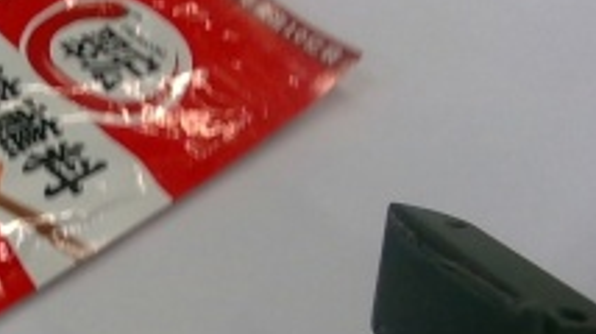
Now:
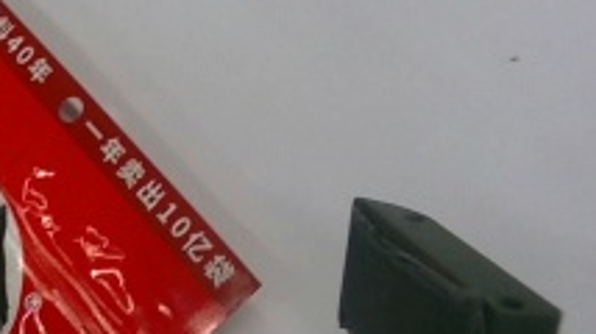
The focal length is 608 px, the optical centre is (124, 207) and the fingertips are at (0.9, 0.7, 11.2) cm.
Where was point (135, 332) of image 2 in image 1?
[268, 93]
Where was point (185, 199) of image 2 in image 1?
[301, 17]
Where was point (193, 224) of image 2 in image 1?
[309, 31]
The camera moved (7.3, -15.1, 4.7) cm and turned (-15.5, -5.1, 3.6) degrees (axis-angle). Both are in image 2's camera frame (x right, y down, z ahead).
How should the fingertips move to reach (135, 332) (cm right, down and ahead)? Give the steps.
In image 1: (268, 93)
Lens distortion: small
With the camera's turn undone = (268, 93) rotated by (15.5, 5.1, -3.6) degrees = (330, -109)
Shift in y = -109 - 332 = -441 px
Pixels from centre = -109 - 207 = -316 px
Depth = (focal length * move down - pixels from centre * move ahead) / shift = (608 * (-15.1) - (-316) * 4.7) / (-441) = (-9180.8 - (-1485.2)) / (-441) = -7695.6 / (-441) = 17.5 cm
Right of the camera = (x - centre x) * depth / focal length = (135 - 124) * 17.5 / 608 = 0.3 cm
Down from the camera = (y - centre y) * depth / focal length = (332 - 207) * 17.5 / 608 = 3.6 cm
From the fingertips = (right, down, depth) - fingertips = (0.3, 3.6, 17.5) - (0.9, 0.7, 11.2) = (-0.6, 2.9, 6.3) cm
Would the fingertips close on that exact spot? no
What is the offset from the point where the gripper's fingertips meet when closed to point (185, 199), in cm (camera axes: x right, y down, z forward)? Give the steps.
In image 1: (301, 17)
Lens distortion: small
With the camera's turn undone = (301, 17) rotated by (15.5, 5.1, -3.6) degrees = (371, -212)
Shift in y = -212 - 199 = -411 px
Pixels from centre = -212 - 207 = -419 px
Depth = (focal length * move down - pixels from centre * move ahead) / shift = (608 * (-15.1) - (-419) * 4.7) / (-411) = (-9180.8 - (-1969.3)) / (-411) = -7211.5 / (-411) = 17.5 cm
Right of the camera = (x - centre x) * depth / focal length = (185 - 124) * 17.5 / 608 = 1.8 cm
Down from the camera = (y - centre y) * depth / focal length = (199 - 207) * 17.5 / 608 = -0.2 cm
From the fingertips = (right, down, depth) - fingertips = (1.8, -0.2, 17.5) - (0.9, 0.7, 11.2) = (0.9, -0.9, 6.3) cm
Would the fingertips close on that exact spot? no
